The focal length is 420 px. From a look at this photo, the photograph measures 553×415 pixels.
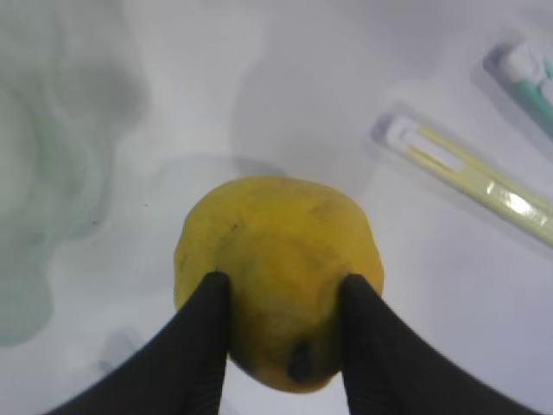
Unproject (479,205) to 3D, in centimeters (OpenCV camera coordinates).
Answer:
(9.6, 0.6, 20.3)

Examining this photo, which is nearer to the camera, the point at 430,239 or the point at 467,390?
the point at 467,390

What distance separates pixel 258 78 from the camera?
8.23 inches

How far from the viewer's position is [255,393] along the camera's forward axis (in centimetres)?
23.3

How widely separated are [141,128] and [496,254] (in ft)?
0.613

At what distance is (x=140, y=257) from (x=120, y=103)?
0.082 m

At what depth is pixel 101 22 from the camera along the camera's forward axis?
215 millimetres

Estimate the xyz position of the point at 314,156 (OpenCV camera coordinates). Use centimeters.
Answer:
(1.9, -1.8, 21.1)

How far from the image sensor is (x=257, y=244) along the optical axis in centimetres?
11.8

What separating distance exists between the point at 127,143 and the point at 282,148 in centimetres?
8.2

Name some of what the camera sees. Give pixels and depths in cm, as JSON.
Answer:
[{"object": "pear", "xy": [276, 260], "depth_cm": 11.2}]

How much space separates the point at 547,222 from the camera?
200 millimetres

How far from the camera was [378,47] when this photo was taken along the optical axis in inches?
7.84

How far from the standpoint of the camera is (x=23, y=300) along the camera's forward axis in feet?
0.806

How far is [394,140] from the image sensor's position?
0.670 feet

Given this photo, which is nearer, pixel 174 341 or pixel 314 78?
pixel 174 341

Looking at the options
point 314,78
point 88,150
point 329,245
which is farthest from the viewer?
point 88,150

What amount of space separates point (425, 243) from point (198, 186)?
11.8 cm
